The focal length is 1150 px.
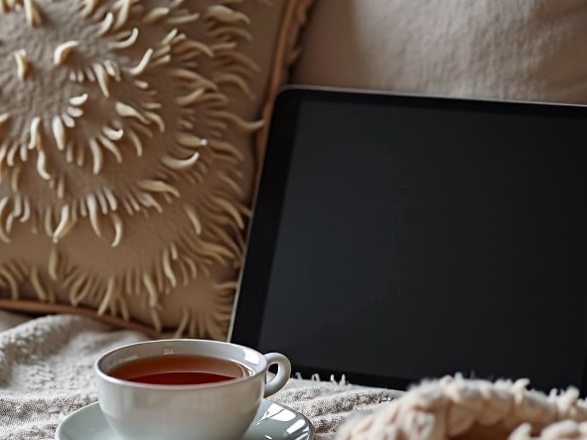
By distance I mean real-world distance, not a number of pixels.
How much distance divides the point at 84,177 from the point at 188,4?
0.20m

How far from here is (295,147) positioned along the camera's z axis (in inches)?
45.5

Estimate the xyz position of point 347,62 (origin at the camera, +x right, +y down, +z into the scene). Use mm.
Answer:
(56, -165, 1206)

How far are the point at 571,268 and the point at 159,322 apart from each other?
1.34ft

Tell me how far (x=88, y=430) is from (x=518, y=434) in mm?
339

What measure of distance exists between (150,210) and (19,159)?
0.14 meters

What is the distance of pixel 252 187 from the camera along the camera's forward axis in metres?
1.17

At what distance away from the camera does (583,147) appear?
42.2 inches

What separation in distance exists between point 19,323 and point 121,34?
309mm

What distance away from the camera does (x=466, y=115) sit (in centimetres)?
111

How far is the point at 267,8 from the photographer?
119 centimetres

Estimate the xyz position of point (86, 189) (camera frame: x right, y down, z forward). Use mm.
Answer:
(-200, -30, 1108)

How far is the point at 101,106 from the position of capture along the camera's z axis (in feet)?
3.63

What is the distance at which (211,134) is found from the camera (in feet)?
3.73

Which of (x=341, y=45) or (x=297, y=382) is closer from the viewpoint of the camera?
(x=297, y=382)

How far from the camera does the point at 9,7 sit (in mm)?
1153

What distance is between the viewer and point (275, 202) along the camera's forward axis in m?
1.14

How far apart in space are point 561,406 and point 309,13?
647 mm

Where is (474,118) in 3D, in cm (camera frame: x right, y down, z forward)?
(17, -10, 111)
